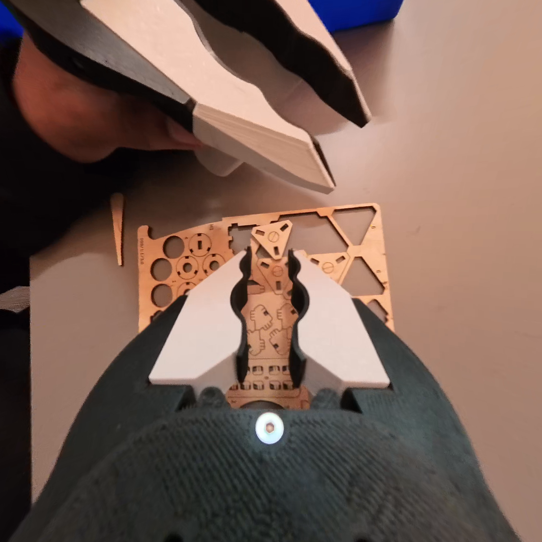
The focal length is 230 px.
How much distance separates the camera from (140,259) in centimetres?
17.8

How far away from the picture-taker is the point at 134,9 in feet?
0.239

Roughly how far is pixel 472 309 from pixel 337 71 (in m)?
0.157

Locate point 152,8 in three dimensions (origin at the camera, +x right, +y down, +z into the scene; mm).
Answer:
(-39, -86, 75)

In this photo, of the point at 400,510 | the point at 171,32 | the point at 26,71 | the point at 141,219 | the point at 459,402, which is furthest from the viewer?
the point at 141,219

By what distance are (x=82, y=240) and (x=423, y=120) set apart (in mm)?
278

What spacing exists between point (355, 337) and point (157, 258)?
15.7cm

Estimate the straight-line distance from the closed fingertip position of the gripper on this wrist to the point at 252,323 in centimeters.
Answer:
5.4

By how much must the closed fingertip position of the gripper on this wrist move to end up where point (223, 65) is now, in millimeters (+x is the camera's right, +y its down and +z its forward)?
(-17, -59, -71)

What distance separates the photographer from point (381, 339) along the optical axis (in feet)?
0.246

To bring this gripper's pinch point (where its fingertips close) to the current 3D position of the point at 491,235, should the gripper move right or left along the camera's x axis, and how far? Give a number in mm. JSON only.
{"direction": "right", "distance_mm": 144}

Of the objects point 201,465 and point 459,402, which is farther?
point 459,402

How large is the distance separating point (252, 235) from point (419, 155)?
0.426 feet

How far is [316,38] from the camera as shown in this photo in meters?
0.096

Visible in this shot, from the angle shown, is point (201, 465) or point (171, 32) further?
point (171, 32)

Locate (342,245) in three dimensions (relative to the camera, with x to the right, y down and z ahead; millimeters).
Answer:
(51, -18, 161)

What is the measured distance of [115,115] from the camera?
0.101m

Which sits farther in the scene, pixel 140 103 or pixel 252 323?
pixel 252 323

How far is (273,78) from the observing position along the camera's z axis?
0.118 metres

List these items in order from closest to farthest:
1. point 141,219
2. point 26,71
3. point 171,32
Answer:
point 171,32, point 26,71, point 141,219

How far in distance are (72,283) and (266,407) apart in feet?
0.599

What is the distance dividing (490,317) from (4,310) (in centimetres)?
50.6

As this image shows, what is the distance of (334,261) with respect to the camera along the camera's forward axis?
0.521 feet

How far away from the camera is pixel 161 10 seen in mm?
76

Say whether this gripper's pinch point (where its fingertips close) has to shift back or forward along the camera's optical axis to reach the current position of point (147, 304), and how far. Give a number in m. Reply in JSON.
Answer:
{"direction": "forward", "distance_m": 0.022}

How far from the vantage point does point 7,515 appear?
177 mm

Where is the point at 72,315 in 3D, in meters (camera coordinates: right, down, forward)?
(-0.161, 0.036, 0.184)
